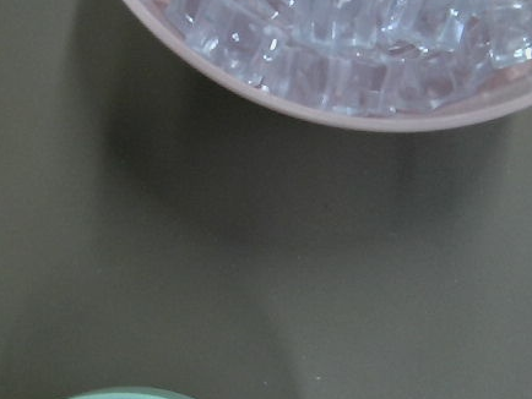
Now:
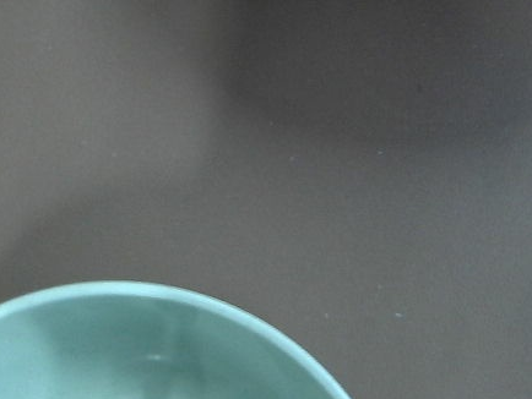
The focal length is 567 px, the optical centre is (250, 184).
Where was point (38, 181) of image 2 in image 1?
[42, 295]
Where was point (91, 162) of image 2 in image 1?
[82, 277]
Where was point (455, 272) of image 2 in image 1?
[359, 343]
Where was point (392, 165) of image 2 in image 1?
[309, 266]
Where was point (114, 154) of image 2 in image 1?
[99, 270]
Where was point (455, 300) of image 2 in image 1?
[359, 364]
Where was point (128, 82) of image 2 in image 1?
[106, 214]
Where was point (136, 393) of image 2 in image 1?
out of view
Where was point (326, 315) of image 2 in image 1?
[265, 381]
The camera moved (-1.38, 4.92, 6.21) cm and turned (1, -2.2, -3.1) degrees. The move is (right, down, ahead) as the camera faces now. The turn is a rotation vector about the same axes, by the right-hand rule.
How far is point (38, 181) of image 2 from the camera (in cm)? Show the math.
In image 1: (42, 295)
Lens distortion: small
With the camera's turn undone = (42, 295) rotated by (-1, 2.2, 3.1) degrees = (60, 293)
Parallax in y = 293 - 181 = 112 px
Pixels from centre = 293 - 184 = 109 px
Depth = (focal length × move down - pixels from centre × move ahead) / parallax = (567 × 4.92 - 109 × 6.21) / 112 = (2789.64 - 676.89) / 112 = 2112.75 / 112 = 18.9 cm
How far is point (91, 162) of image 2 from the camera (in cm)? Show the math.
In image 1: (82, 277)
Lens distortion: small
With the camera's turn undone = (82, 277) rotated by (-1, 2.2, 3.1) degrees = (100, 278)
Parallax in y = 278 - 162 = 116 px
Pixels from centre = 278 - 184 = 94 px
Depth = (focal length × move down - pixels from centre × move ahead) / parallax = (567 × 4.92 - 94 × 6.21) / 116 = (2789.64 - 583.74) / 116 = 2205.9 / 116 = 19.0 cm
